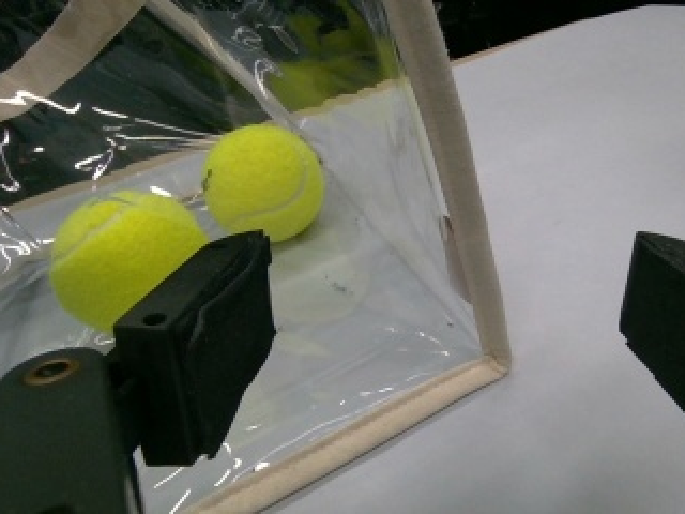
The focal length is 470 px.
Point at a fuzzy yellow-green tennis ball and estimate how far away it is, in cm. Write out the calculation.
Location: (129, 236)
Edges: (59, 301), (169, 199)
Apparent span = √((169 - 59)² + (301 - 199)²) = 150 px
Real span ≈ 6.6 cm
Distance = focal length · real span / apparent span = 470 · 6.6 / 150 = 20.7 cm
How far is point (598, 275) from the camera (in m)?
0.22
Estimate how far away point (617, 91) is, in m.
0.39
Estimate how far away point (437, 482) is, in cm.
14.9
